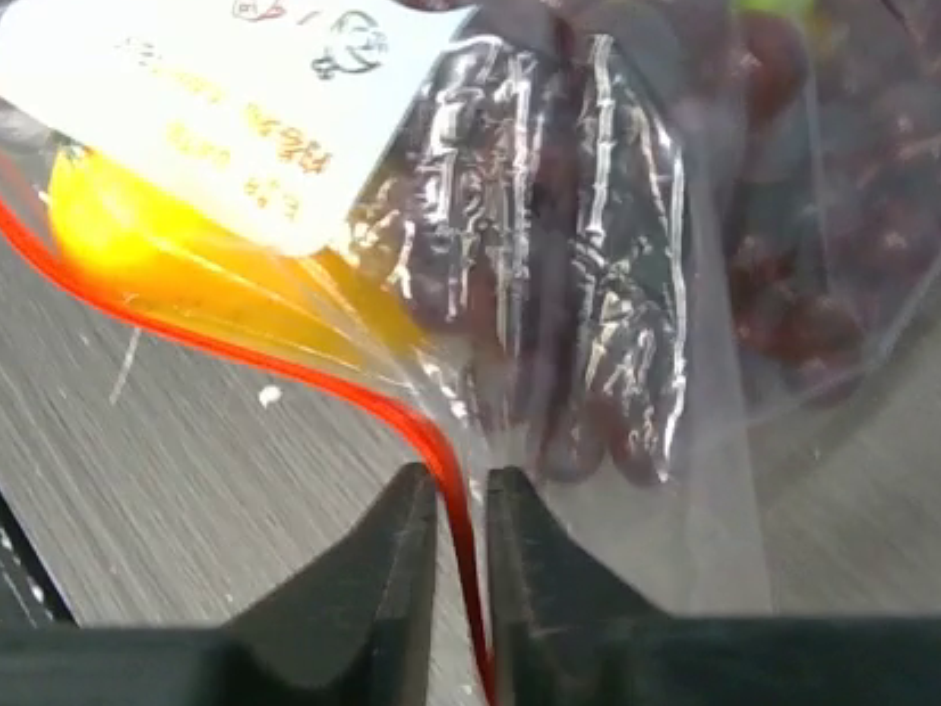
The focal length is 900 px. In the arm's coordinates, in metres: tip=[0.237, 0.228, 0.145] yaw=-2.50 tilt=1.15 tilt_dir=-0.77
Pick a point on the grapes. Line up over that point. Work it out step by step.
Grapes: at (851, 160)
Going straight down, the gripper lands at: (612, 535)
Gap right in the picture: about 0.075 m
Gap up in the picture: about 0.097 m
Picture right, in the arm's axes = (cos(yaw), sin(yaw)) = (cos(-2.50), sin(-2.50)) = (-0.801, -0.598)
Picture up, in the arm's axes = (-sin(yaw), cos(yaw)) = (0.598, -0.801)
Move = gap right * picture right + gap up * picture up = 0.075 * (-0.801, -0.598) + 0.097 * (0.598, -0.801) = (-0.002, -0.123) m
Goal = tip + move = (0.237, 0.228) + (-0.002, -0.123) = (0.235, 0.105) m
Distance to move = sqrt((-0.002)^2 + (-0.123)^2) = 0.123 m
Lined up before moving (within 0.02 m)? 0.123 >= 0.02, so no
